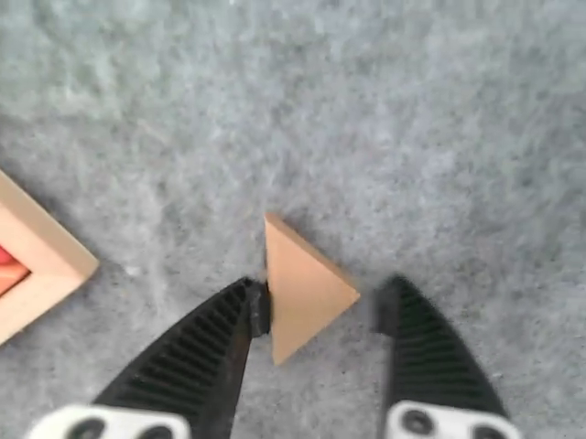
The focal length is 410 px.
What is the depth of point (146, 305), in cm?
11.9
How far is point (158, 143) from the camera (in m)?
0.098
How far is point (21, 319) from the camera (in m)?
0.109
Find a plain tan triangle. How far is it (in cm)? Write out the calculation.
Location: (302, 284)
Endpoints: (269, 288), (354, 283)
Apparent size = sqrt((354 - 269)^2 + (288 - 283)^2) = 85 px
Real size: about 2.3 cm
Distance from the camera = focal length * real size / apparent size = 410 * 2.3 / 85 = 11.1 cm
